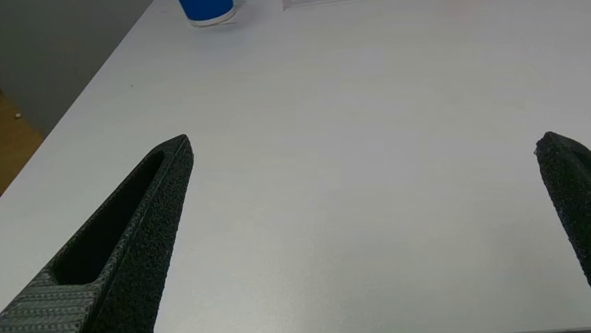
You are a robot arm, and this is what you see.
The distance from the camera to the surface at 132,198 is 9.8 cm.
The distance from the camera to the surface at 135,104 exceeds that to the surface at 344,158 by 11.2 cm.
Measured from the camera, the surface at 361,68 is 40.7 cm away.
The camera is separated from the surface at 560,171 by 10.4 cm.
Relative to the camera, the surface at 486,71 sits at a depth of 36.5 cm.
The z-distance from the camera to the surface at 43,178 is 37.7 cm.
